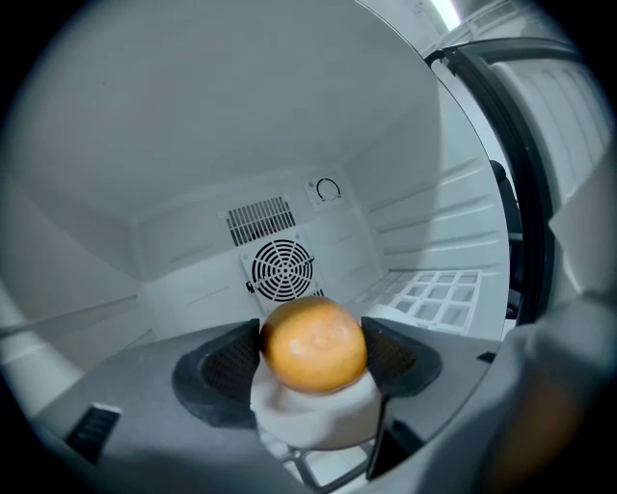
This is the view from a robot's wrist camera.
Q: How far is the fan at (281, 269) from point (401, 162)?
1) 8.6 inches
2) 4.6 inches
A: 1)
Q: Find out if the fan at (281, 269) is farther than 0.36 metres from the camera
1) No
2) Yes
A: 1)
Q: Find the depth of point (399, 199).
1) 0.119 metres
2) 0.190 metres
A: 2)
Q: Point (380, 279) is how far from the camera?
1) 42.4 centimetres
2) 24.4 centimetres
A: 2)
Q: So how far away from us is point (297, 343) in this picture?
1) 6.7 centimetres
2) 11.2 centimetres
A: 1)
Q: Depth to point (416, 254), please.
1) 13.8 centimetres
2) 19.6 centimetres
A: 2)
